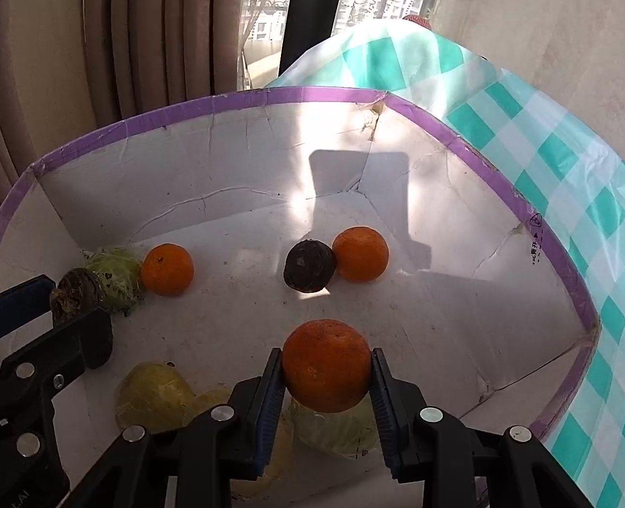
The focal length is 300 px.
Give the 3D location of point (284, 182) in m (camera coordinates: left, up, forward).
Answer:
(0.026, 0.067, 0.274)

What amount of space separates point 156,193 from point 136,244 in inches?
2.17

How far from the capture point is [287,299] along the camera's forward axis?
226 mm

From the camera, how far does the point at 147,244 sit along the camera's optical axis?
0.802 ft

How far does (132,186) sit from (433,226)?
0.816 ft

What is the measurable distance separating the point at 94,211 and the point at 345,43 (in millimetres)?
258

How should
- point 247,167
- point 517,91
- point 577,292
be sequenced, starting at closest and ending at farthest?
point 577,292
point 247,167
point 517,91

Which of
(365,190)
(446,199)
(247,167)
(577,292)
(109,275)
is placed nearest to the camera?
(577,292)

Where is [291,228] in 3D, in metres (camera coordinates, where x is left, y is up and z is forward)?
(0.019, 0.024, 0.272)

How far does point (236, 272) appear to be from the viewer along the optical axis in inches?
9.34

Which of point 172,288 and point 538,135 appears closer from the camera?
point 172,288

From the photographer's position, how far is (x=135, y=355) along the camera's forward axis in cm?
18.2

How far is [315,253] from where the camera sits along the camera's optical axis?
219 millimetres

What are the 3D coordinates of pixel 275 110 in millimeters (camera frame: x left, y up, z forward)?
(30, 114, 217)

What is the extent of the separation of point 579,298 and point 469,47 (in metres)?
1.01

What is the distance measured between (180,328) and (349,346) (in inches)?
5.86

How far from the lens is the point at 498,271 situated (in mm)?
179

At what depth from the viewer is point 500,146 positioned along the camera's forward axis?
30.7 cm

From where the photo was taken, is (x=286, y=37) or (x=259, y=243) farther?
(x=286, y=37)

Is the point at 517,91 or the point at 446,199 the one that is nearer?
the point at 446,199

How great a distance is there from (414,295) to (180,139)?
0.23 meters

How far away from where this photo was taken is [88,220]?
0.20 m

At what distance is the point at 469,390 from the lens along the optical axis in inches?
7.36
